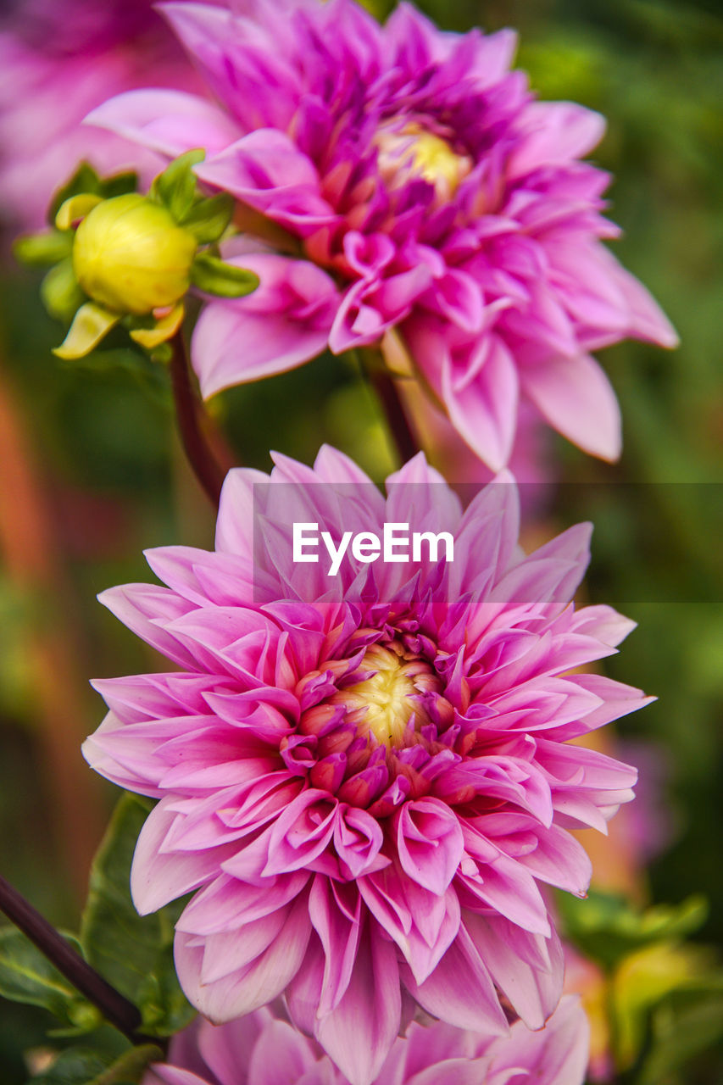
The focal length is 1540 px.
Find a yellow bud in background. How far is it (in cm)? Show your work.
Position in the image: (132, 255)
Edge pixels: (80, 223), (186, 290)
Size in pixels = sqrt((186 - 80)^2 + (290 - 223)^2) = 125 px
Actual size ≈ 2.6 cm
Distance from the camera = focal length * actual size / size in pixels = 1540 * 2.6 / 125 = 32.0 cm
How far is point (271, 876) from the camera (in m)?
0.285
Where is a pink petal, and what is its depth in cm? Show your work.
Position in the image: (166, 120)
Edge pixels: (89, 113), (238, 131)
Size in pixels = sqrt((238 - 89)^2 + (131 - 113)^2) = 150 px
Actual size ≈ 3.5 cm
Distance from the camera = focal length * actual size / size in pixels = 1540 * 3.5 / 150 = 35.9 cm
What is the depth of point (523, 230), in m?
0.372
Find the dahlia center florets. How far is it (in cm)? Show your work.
Position in the image: (389, 693)
Edge pixels: (366, 735), (410, 655)
Size in pixels = sqrt((410 - 366)^2 + (735 - 655)^2) = 91 px
Actual size ≈ 1.8 cm
Distance from the camera = focal length * actual size / size in pixels = 1540 * 1.8 / 91 = 30.5 cm
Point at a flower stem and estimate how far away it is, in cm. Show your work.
Position in the image: (192, 423)
Edge pixels: (173, 339), (216, 506)
Size in pixels = sqrt((216 - 173)^2 + (506 - 339)^2) = 172 px
Actual size ≈ 3.9 cm
Distance from the camera = focal length * actual size / size in pixels = 1540 * 3.9 / 172 = 34.9 cm
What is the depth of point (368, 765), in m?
0.302
